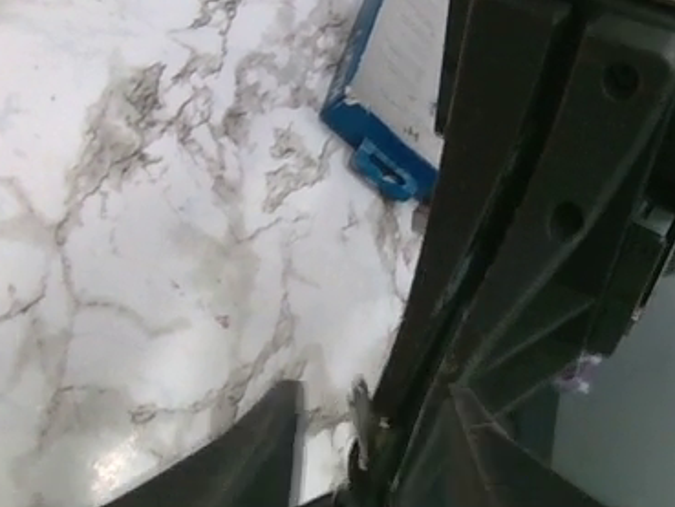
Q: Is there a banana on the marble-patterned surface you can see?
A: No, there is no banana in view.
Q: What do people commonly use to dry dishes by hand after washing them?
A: A dish towel.
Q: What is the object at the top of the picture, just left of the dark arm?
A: It is a flat, box-like object with a blue edge and a whitish face, partly out of view.
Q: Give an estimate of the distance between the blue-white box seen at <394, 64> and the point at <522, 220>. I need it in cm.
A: 37.8
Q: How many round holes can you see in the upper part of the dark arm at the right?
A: Two round holes.
